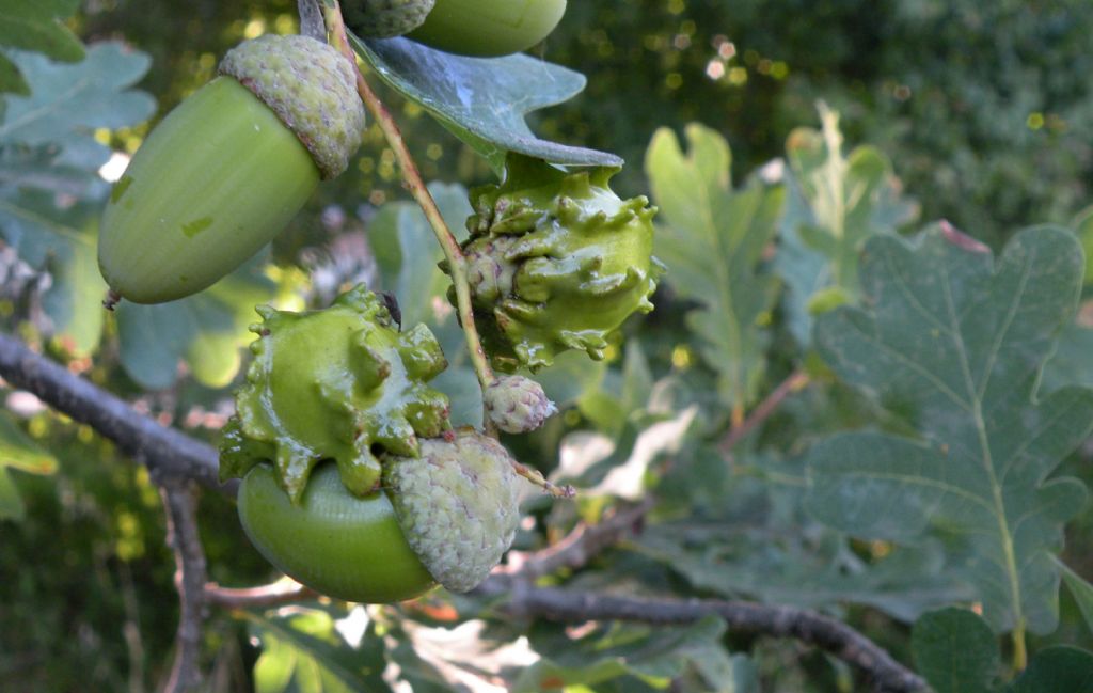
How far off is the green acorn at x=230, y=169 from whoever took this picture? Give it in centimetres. Around 15cm.
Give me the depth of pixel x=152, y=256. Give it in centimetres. It's roughly 15cm from the lens.
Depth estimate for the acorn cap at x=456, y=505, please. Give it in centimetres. It's about 15cm away.
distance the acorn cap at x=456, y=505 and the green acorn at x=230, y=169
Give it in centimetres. My estimate is 4cm.
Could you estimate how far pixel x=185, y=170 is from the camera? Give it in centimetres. I'd say 15cm.
